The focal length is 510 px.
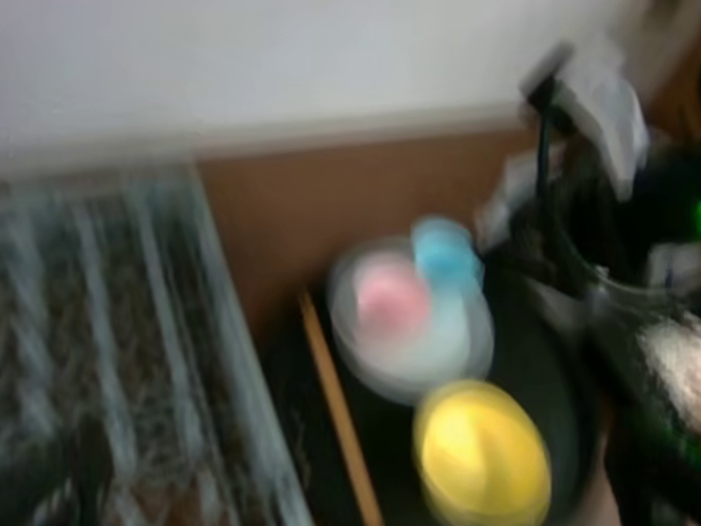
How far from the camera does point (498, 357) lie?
576mm

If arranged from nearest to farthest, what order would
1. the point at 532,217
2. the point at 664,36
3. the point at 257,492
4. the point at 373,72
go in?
the point at 532,217 < the point at 257,492 < the point at 373,72 < the point at 664,36

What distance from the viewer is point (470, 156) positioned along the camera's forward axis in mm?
789

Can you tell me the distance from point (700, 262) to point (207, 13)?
1.776 ft

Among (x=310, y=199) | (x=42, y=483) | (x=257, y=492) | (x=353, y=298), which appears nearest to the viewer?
(x=42, y=483)

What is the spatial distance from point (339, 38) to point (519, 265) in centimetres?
46.2

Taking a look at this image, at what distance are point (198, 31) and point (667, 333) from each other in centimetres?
69.5

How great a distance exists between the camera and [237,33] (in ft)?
1.98

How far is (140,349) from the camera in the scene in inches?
19.01

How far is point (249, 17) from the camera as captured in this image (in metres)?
0.59

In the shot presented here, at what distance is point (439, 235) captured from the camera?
1.825 feet

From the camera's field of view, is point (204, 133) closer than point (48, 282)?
No

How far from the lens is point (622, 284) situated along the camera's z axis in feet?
0.96

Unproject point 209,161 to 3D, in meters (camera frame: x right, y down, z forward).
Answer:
(-0.186, -0.134, 0.669)

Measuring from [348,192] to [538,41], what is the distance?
1.358 feet

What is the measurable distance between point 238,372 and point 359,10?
474 mm

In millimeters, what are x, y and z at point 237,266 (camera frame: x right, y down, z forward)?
(-129, 4, 580)

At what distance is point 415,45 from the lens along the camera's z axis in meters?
0.72

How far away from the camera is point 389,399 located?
51.9 centimetres

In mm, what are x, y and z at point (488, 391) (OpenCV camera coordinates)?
(151, 140, 548)

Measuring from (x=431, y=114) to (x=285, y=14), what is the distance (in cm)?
31.6

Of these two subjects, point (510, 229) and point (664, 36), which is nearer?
point (510, 229)

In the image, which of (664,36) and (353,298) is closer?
(353,298)
